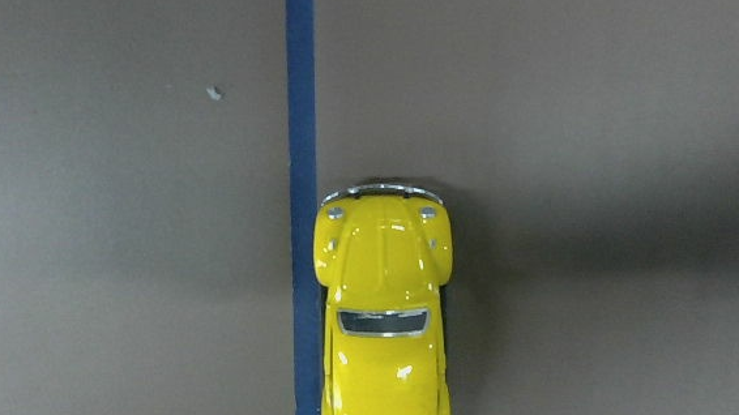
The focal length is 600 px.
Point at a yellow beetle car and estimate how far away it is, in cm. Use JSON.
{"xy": [381, 234], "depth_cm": 19.4}
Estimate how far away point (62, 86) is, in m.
0.217
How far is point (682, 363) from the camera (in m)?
0.226
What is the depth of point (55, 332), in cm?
23.3
